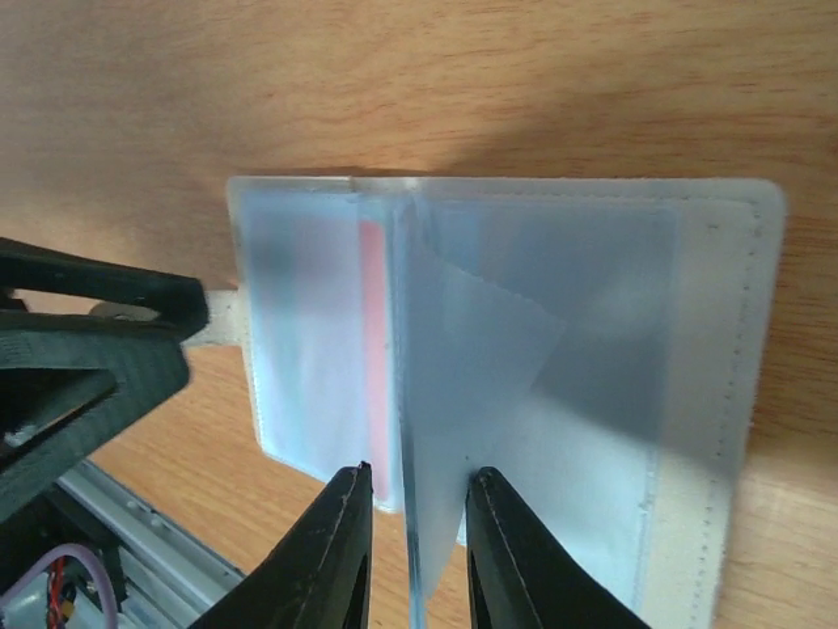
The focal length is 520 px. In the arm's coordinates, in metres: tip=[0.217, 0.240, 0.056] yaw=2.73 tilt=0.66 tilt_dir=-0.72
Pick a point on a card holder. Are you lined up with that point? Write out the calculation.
Card holder: at (559, 333)
Where the gripper would land, going straight down: (520, 411)
Error right in the picture ≈ 0.008 m
Error up in the picture ≈ 0.022 m
Picture right, in the arm's axes = (cos(yaw), sin(yaw)) = (cos(2.73), sin(2.73)) = (-0.916, 0.400)
Picture up, in the arm's axes = (-sin(yaw), cos(yaw)) = (-0.400, -0.916)
Move = error right × picture right + error up × picture up = 0.008 × (-0.916, 0.400) + 0.022 × (-0.400, -0.916) = (-0.016, -0.017) m
New position = tip + move = (0.217, 0.240) + (-0.016, -0.017) = (0.201, 0.223) m
Length of the move = √((-0.016)² + (-0.017)²) = 0.023 m
Lined up (within 0.02 m)? 0.023 ≥ 0.02, so no
